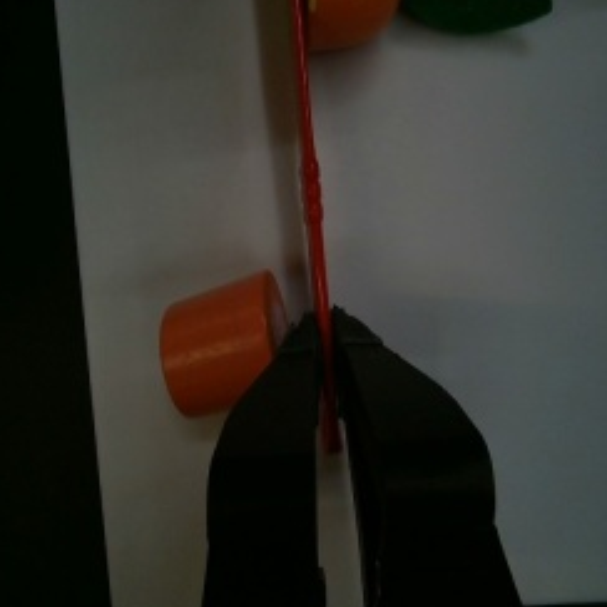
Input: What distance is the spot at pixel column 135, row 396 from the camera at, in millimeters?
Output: Roughly 173 millimeters
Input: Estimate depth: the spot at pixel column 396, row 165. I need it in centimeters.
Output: Roughly 16.0 centimeters
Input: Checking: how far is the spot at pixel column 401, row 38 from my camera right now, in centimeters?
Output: Roughly 15.9 centimeters
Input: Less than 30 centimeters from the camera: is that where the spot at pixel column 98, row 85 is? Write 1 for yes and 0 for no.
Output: 1
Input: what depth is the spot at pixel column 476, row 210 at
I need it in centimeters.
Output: Roughly 15.7 centimeters
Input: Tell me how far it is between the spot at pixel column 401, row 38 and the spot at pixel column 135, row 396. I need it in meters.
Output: Roughly 0.161 meters
